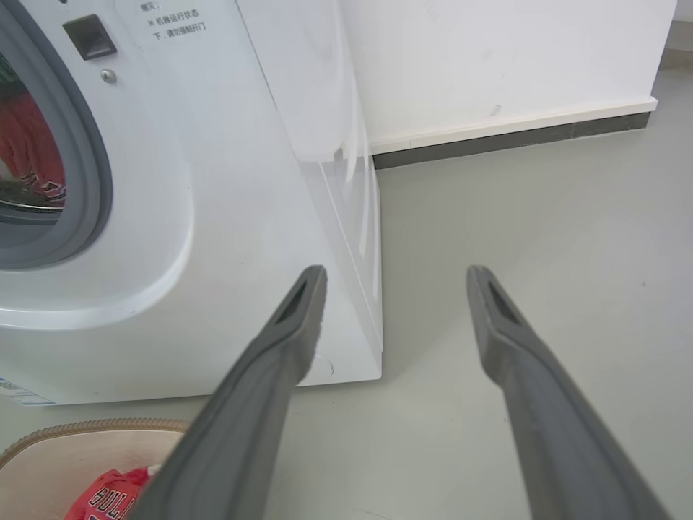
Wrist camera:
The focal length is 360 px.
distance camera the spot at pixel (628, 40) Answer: 65.9 centimeters
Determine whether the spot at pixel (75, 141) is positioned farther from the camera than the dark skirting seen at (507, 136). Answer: no
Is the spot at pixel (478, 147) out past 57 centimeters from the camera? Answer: yes
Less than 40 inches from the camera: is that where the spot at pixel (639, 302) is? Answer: yes
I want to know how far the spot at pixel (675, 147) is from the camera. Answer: 71.1 centimeters
